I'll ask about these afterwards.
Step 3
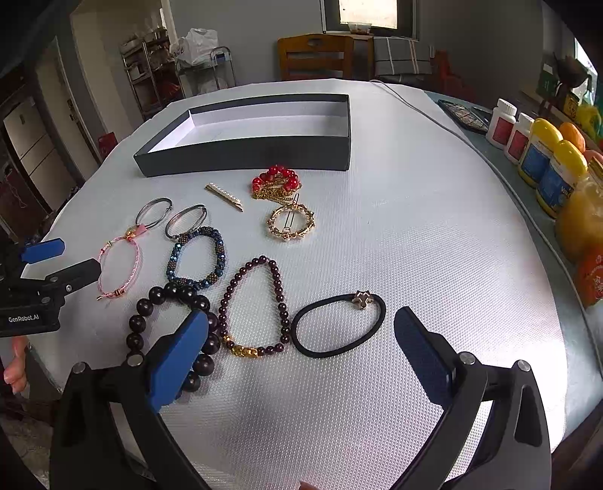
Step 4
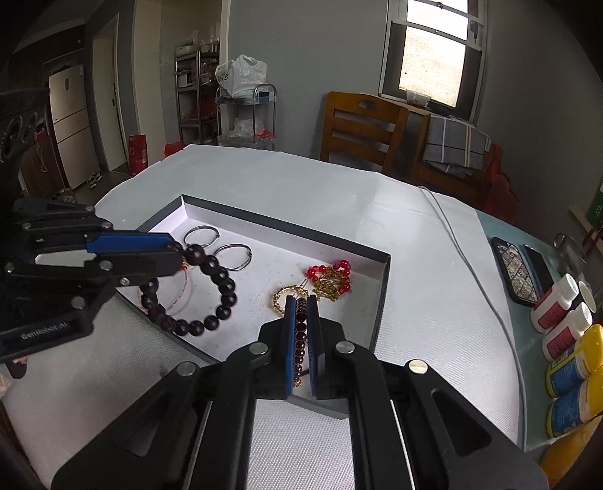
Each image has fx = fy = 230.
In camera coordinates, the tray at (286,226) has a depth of 0.271 m.
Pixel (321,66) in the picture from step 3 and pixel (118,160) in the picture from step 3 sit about 1.108 m from each other.
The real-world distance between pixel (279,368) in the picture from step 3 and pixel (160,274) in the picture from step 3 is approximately 0.130 m.
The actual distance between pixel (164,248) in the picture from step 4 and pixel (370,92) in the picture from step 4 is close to 1.238 m.
